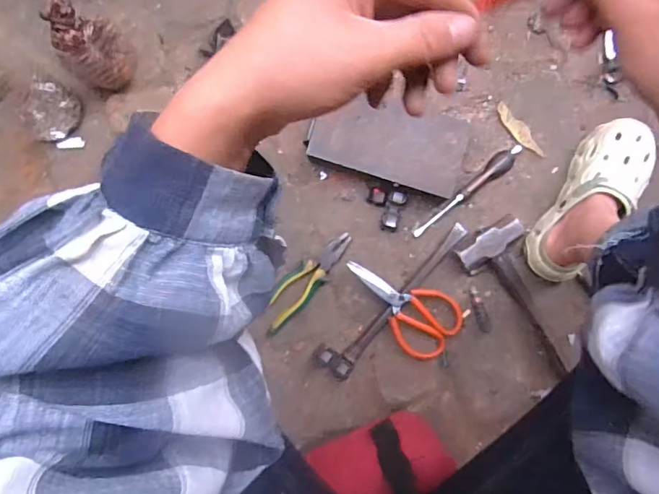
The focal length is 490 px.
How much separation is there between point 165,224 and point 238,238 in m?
0.043

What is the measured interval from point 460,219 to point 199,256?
0.587m

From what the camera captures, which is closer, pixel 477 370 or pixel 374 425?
pixel 374 425

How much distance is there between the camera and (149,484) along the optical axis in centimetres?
25.4

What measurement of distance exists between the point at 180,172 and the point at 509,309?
653 millimetres

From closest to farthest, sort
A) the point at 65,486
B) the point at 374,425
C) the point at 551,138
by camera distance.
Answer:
the point at 65,486
the point at 374,425
the point at 551,138

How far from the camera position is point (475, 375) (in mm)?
759

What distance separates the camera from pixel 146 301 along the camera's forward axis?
0.218 meters

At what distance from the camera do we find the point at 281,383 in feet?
2.498

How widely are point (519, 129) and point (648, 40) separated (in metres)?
0.570

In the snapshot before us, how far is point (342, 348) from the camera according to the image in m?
0.762

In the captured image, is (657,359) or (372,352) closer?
(657,359)

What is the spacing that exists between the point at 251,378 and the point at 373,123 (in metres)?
0.476

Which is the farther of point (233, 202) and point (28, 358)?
point (233, 202)

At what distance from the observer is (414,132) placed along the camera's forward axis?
0.709m

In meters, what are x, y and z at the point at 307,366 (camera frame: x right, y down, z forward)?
(-0.034, 0.186, 0.768)

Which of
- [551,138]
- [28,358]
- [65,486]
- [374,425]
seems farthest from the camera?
[551,138]

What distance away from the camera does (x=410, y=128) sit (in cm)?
70.8

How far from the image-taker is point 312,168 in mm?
771

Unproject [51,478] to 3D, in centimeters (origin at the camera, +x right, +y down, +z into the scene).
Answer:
(-12.8, 10.7, 23.3)

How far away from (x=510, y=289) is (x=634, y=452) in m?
0.483

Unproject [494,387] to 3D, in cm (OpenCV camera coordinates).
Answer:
(26.0, 22.1, 75.8)

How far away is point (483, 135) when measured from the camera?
2.456 feet
